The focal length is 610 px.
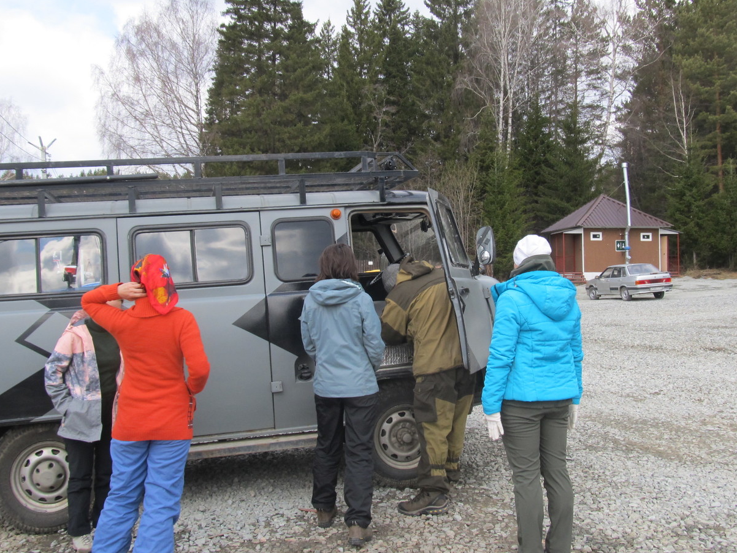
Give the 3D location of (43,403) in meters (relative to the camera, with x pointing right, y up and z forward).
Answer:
(-2.33, -0.91, 4.52)

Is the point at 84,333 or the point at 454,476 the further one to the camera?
the point at 454,476

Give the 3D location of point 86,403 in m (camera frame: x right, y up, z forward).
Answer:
(-1.84, -0.82, 4.10)

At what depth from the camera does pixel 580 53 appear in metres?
44.1

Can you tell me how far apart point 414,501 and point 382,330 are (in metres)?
1.30

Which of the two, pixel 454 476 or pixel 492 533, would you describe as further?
pixel 454 476

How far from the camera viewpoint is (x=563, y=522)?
3.72 m

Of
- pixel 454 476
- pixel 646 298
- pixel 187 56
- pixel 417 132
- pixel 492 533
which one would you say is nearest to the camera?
pixel 492 533

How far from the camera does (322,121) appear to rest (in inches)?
1365

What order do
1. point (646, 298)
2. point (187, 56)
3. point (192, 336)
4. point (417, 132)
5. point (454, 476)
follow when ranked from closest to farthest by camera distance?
point (192, 336)
point (454, 476)
point (646, 298)
point (187, 56)
point (417, 132)

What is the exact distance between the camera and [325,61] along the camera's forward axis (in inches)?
1387

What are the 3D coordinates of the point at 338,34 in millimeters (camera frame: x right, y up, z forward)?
(-2377, 18982, 47405)

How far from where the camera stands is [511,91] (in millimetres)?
38237

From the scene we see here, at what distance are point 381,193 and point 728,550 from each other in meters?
3.53

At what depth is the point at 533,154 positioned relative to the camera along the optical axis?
4303 cm

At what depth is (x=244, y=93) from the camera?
3281cm

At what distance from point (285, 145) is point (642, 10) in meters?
29.4

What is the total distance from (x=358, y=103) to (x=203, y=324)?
3943 cm

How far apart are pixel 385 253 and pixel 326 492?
8.02 ft

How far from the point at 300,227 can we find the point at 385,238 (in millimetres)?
1277

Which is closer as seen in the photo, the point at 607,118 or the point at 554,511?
the point at 554,511

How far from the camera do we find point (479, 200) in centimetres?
3622

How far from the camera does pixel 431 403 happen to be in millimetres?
4656
